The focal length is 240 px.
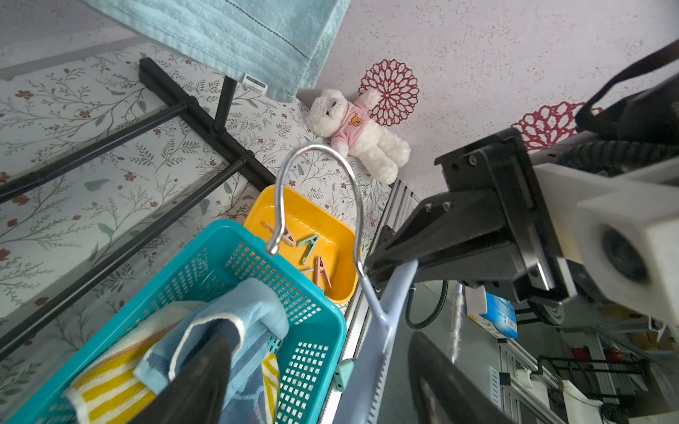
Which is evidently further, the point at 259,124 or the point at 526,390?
the point at 526,390

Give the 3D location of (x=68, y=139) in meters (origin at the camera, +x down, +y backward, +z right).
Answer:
(-0.107, -0.381, -0.409)

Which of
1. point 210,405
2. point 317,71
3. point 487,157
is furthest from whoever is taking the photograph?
point 317,71

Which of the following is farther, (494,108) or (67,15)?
(494,108)

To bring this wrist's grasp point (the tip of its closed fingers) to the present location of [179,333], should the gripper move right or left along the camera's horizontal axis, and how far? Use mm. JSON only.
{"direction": "left", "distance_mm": 158}

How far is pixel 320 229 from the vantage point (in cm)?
53.8

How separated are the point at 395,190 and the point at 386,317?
68.2 centimetres

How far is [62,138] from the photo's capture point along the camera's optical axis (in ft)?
1.24

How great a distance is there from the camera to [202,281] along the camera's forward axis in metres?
0.39

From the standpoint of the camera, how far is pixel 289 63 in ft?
0.97

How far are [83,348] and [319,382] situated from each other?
26.8 cm

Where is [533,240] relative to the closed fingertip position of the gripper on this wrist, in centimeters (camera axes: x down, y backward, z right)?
(-3.6, -2.4, 10.6)

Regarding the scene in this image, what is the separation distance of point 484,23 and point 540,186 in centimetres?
57.3

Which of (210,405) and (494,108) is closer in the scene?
(210,405)

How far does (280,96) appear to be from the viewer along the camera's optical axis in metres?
0.32

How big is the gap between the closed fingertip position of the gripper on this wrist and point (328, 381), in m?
0.30

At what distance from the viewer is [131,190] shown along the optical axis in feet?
1.30

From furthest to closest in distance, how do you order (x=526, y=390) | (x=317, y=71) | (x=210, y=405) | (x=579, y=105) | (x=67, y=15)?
(x=526, y=390), (x=579, y=105), (x=67, y=15), (x=317, y=71), (x=210, y=405)

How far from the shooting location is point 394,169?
636 mm

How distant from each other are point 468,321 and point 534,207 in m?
0.72

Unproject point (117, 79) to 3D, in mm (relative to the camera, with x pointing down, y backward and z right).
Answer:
(-237, -459, -397)

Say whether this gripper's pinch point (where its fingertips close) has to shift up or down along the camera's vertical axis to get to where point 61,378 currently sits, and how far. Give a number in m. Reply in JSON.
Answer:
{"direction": "down", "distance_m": 0.091}

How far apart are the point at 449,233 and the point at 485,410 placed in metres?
0.09

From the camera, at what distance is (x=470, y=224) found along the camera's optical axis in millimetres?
127

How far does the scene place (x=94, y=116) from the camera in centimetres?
41.4

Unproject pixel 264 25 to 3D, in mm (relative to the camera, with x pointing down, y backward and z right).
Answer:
(-199, -273, -67)

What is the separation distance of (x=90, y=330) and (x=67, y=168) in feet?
0.75
